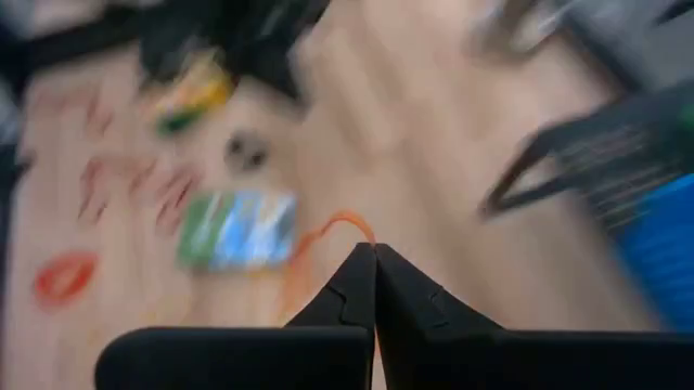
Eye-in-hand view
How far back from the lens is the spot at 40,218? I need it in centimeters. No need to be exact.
41 cm.
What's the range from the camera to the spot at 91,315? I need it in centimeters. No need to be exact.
35 cm.
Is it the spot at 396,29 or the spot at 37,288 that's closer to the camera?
The spot at 37,288.
